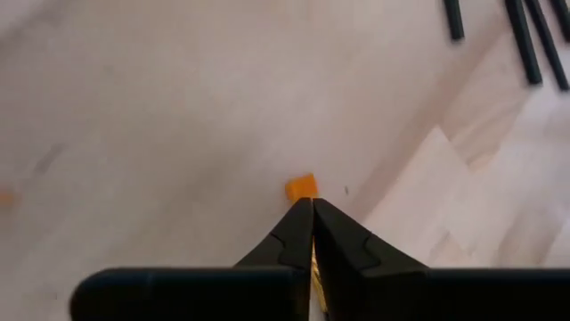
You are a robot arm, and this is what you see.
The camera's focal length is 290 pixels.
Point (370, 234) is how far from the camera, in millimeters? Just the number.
75
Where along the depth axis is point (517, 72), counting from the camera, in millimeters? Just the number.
175
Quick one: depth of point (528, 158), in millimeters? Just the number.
184
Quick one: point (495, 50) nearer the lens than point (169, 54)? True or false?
false
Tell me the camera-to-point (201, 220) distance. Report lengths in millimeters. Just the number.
105
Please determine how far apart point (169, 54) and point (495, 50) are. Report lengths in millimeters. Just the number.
177
